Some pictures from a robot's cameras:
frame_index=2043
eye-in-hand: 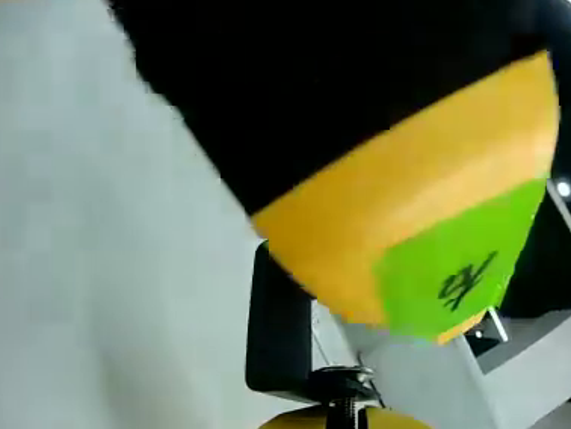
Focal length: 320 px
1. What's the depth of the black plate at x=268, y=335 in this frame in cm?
about 9.7 centimetres
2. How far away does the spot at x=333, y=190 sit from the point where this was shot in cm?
about 3.7 centimetres
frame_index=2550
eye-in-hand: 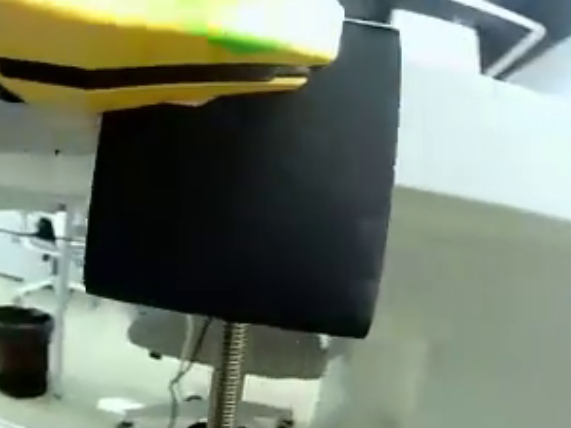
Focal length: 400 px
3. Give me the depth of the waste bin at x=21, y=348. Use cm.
about 109.5 centimetres
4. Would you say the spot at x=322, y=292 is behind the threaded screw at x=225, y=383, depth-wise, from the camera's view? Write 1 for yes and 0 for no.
0
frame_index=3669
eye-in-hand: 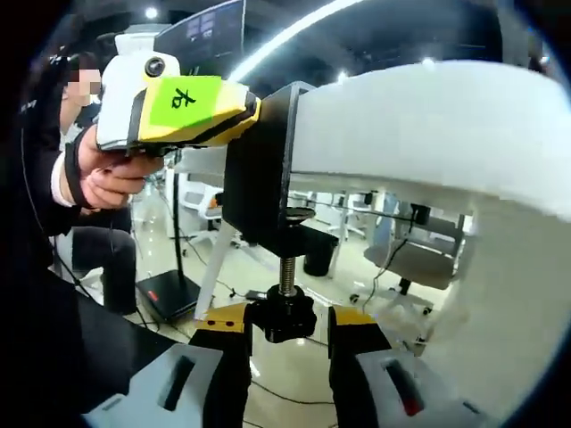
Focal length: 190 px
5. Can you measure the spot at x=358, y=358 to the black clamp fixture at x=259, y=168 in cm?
about 7.7 centimetres
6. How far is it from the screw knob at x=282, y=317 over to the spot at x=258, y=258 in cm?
about 164.4 centimetres
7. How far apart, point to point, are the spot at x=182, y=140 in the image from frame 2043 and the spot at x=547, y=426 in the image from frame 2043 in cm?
about 430.0 centimetres
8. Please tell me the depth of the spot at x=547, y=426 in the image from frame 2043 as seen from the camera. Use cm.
about 213.1 centimetres
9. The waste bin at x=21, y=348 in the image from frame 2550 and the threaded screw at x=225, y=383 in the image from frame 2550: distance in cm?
about 139.1 centimetres
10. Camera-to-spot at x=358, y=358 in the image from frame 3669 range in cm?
about 5.2 centimetres
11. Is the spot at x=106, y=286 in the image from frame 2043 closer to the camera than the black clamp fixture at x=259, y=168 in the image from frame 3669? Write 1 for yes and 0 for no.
0
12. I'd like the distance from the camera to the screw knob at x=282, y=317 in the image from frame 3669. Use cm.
about 8.8 centimetres
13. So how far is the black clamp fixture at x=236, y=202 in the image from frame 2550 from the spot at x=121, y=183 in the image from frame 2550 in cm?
about 2.0 centimetres
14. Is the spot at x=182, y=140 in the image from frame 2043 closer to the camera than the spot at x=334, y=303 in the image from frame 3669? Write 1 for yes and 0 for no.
1
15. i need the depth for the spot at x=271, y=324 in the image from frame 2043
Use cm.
about 10.0 centimetres
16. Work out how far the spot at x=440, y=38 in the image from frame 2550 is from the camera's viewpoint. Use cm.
about 298.9 centimetres
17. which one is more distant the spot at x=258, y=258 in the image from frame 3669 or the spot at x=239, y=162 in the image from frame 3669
the spot at x=258, y=258 in the image from frame 3669
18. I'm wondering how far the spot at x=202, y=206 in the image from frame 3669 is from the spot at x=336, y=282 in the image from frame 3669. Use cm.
about 119.1 centimetres
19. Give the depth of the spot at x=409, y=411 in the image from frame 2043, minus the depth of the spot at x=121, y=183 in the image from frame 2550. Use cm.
53.0 centimetres
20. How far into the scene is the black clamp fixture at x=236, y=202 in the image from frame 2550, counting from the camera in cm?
about 6.3 centimetres
